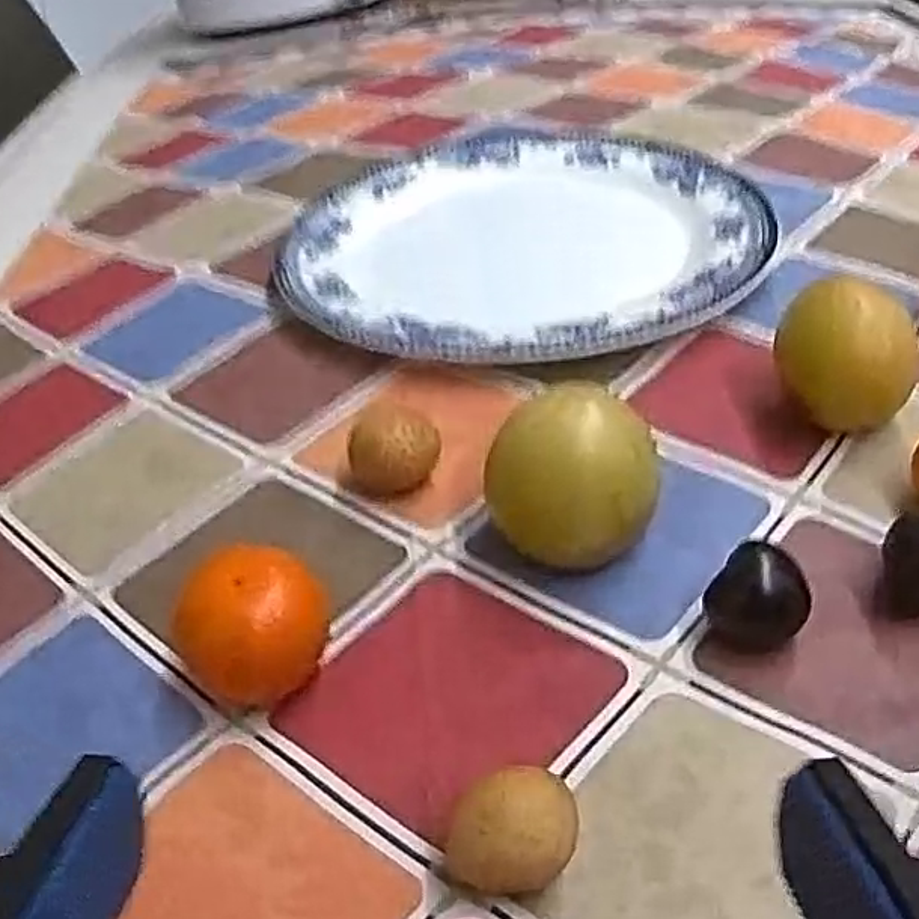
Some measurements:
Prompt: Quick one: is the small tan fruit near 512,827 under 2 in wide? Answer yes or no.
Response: Yes

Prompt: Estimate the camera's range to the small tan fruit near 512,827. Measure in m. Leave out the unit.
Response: 0.18

